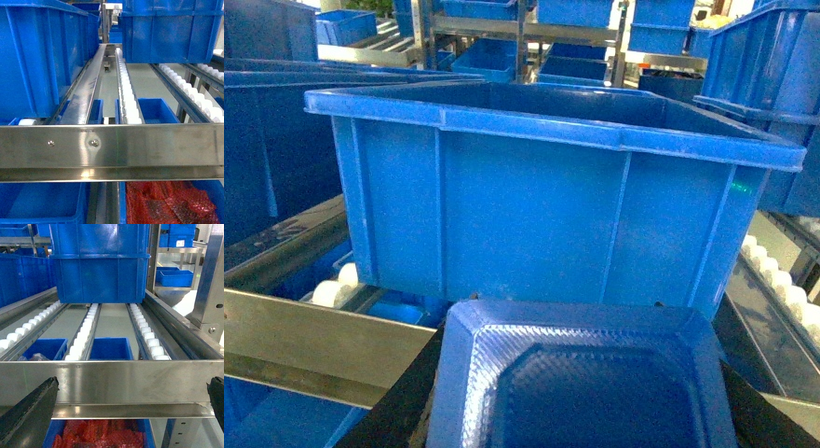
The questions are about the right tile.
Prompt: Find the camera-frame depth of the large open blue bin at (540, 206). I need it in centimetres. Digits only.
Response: 27.3

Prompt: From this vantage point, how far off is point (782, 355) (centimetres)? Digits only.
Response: 29.0

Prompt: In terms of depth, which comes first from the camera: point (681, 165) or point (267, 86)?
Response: point (681, 165)

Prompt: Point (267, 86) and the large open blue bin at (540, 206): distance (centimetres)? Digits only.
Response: 33.1

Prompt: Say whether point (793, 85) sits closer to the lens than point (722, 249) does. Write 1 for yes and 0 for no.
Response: 0

